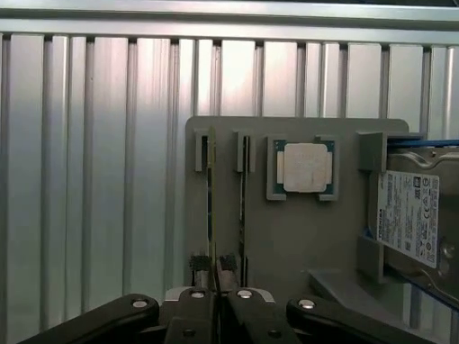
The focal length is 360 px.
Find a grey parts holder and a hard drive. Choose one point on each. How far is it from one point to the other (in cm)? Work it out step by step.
Grey parts holder: pixel (295, 245), depth ~ 32.9 cm
Hard drive: pixel (417, 216), depth ~ 25.2 cm
Offset in the image plane ~ 7.5 cm
Depth offset = 32.9 - 25.2 = 7.7 cm
Straight-line distance = sqrt(offset in the image plane**2 + depth offset**2) = sqrt(7.5**2 + 7.7**2) = 10.7 cm
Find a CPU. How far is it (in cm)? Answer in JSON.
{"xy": [302, 167], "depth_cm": 31.4}
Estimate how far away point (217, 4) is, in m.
0.333
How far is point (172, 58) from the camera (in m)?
0.341
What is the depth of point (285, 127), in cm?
32.7
